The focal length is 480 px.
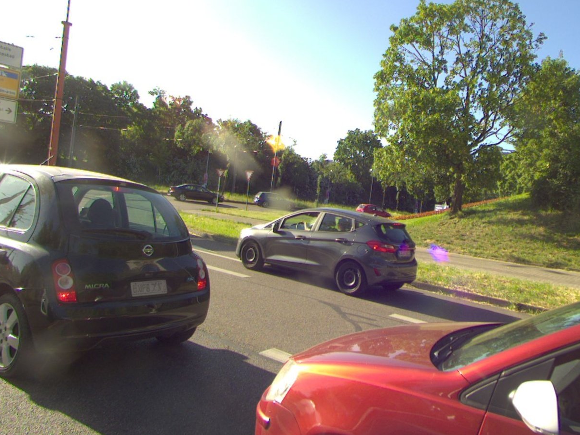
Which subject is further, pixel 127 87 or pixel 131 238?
pixel 127 87

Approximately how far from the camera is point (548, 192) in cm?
2110

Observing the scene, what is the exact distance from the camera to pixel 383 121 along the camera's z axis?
2421 cm

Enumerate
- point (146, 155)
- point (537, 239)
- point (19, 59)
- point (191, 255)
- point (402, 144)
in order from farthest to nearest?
point (146, 155), point (19, 59), point (402, 144), point (537, 239), point (191, 255)

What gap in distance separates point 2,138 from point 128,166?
16.1 meters

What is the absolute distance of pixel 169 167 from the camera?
75.3m

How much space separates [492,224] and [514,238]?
6.75ft

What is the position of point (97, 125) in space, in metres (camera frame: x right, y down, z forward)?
(-25.31, -11.75, 65.69)

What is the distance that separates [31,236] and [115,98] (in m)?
76.4

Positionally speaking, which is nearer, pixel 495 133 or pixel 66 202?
pixel 66 202

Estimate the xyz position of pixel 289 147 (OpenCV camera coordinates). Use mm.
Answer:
(87, -8966, 63136)

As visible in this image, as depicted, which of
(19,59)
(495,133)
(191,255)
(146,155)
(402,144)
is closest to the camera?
(191,255)

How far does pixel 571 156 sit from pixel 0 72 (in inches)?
989

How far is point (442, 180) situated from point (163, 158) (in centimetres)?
4635

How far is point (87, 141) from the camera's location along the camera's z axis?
223 feet

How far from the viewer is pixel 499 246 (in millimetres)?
17981

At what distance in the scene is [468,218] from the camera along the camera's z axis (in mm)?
22626

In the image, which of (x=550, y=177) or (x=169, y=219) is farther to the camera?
(x=550, y=177)

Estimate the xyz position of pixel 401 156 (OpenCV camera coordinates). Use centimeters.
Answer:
(487, -255, 2034)

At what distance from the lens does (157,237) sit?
4.19m

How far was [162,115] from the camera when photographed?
75.8 meters

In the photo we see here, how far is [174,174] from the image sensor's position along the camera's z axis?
75574 millimetres

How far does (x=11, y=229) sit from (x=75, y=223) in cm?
72
